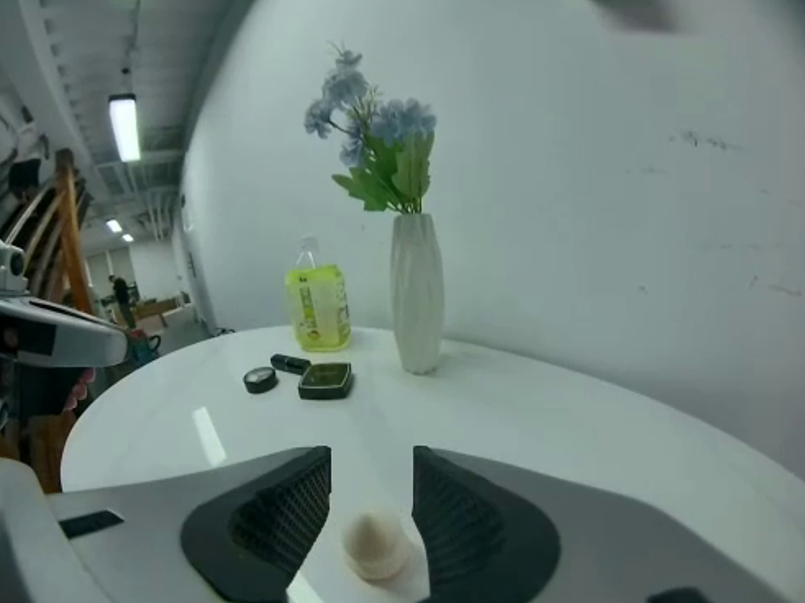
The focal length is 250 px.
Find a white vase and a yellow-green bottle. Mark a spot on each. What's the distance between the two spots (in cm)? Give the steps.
White vase: pixel (417, 281), depth ~ 29.2 cm
Yellow-green bottle: pixel (315, 289), depth ~ 40.6 cm
Difference in the image plane ~ 14.7 cm
Depth difference = 40.6 - 29.2 = 11.4 cm
Distance = sqrt(difference in the image plane**2 + depth difference**2) = sqrt(14.7**2 + 11.4**2) = 18.6 cm
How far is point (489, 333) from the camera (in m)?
0.40
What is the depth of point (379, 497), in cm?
18.0
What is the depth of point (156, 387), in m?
0.37
